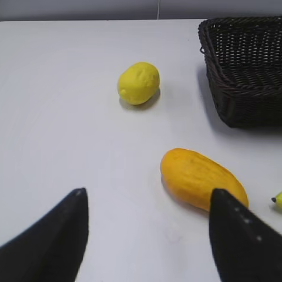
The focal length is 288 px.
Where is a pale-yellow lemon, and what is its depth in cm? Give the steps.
Location: (138, 82)
Edge pixels: (120, 98), (157, 69)
Apparent span = √((157 − 120)² + (98 − 69)²) = 47 px
True span ≈ 7.6 cm
Depth = focal length × true span ÷ apparent span = 288 × 7.6 ÷ 47 = 46.6 cm
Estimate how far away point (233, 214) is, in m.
0.10
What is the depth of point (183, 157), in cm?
35.5
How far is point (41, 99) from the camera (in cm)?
48.8
